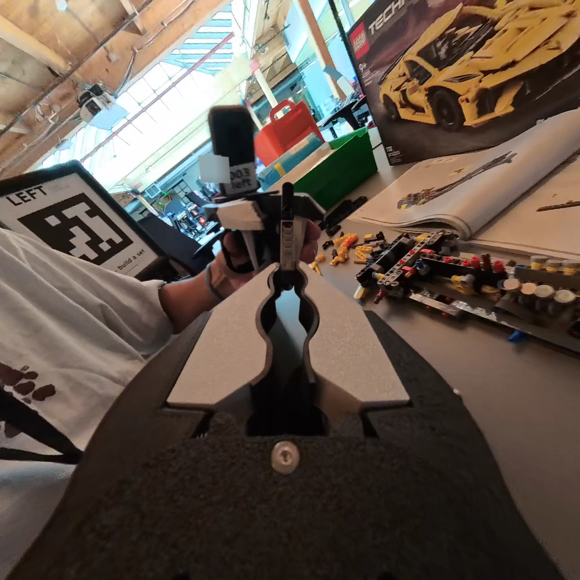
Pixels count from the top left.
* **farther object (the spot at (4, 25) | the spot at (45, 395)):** The spot at (4, 25).
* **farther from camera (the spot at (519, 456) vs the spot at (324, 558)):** The spot at (519, 456).
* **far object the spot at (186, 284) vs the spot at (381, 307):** The spot at (186, 284).
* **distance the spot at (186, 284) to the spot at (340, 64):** 578 cm.
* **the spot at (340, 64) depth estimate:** 438 cm.
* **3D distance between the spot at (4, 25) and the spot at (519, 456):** 488 cm.
